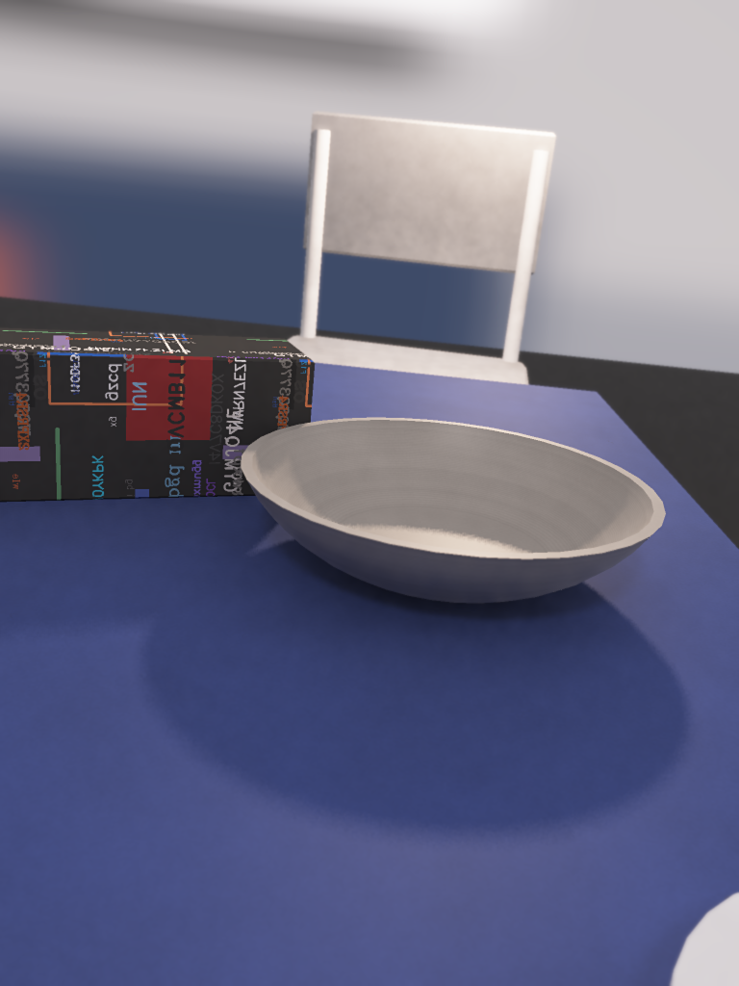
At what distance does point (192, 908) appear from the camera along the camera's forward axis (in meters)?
0.12

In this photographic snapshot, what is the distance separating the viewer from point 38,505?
26.0 centimetres

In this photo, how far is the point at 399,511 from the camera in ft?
0.90

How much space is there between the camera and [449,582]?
197mm

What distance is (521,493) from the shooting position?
0.28 meters

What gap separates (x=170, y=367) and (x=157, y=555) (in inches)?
2.39

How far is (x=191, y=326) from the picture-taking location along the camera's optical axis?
4302 mm

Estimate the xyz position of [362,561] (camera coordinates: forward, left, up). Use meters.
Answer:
(0.201, 0.002, -0.016)

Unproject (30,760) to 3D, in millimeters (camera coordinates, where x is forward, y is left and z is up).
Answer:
(151, 59, -46)

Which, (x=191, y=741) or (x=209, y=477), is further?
(x=209, y=477)

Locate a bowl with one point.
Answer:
[449,505]

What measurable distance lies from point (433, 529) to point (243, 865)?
14.2 cm

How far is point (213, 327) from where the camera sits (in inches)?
170.65

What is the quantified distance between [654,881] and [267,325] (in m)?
4.55

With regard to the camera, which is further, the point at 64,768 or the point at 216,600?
the point at 216,600

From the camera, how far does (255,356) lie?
10.72 inches

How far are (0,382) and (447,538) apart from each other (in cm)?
13.6

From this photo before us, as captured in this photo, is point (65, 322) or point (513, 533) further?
point (65, 322)
